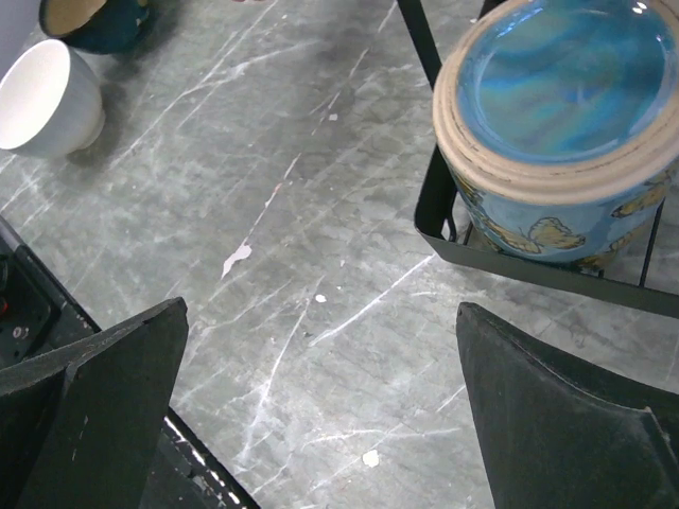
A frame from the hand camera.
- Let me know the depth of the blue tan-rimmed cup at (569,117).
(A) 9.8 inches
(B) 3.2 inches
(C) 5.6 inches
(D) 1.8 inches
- (C) 5.6 inches
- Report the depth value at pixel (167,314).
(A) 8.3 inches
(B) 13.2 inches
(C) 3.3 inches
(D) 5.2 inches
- (D) 5.2 inches
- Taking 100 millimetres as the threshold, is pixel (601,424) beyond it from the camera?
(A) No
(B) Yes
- (A) No
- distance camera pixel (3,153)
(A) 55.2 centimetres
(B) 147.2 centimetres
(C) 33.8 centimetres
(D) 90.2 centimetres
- (A) 55.2 centimetres
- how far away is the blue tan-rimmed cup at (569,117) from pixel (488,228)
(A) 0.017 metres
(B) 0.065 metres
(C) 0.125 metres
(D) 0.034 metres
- (B) 0.065 metres
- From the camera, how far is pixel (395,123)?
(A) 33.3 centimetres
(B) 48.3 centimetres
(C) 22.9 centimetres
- (A) 33.3 centimetres
